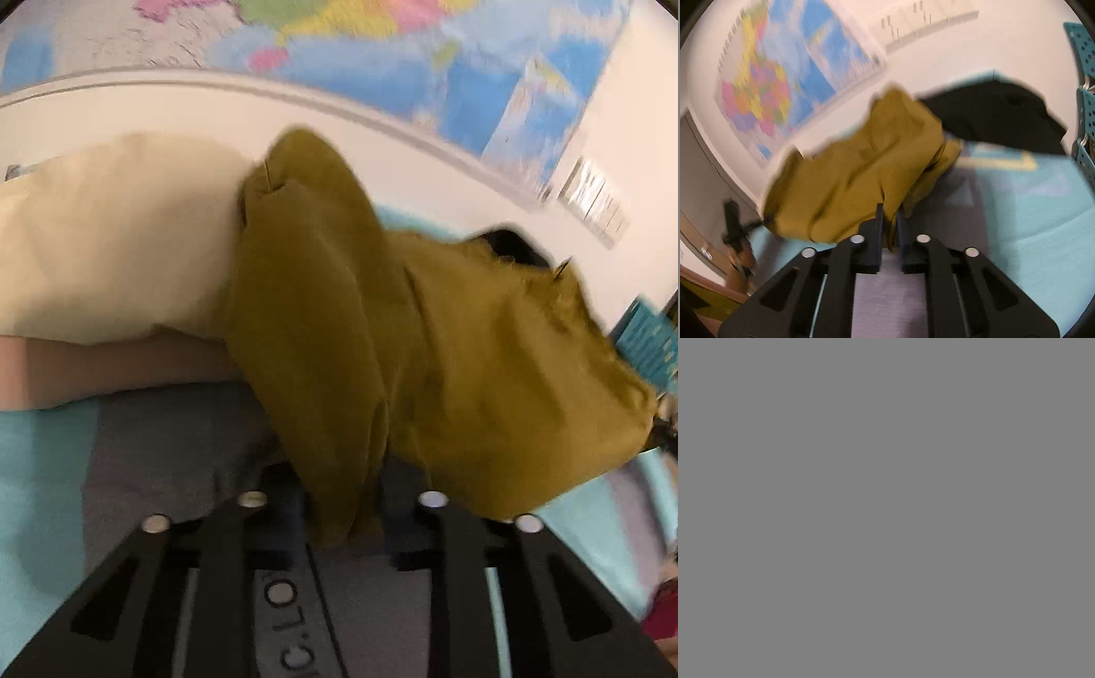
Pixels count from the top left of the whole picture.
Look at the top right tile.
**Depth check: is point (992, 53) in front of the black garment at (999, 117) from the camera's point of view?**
no

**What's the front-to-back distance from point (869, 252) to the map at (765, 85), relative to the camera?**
34.8 centimeters

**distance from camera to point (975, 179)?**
17.1 centimeters

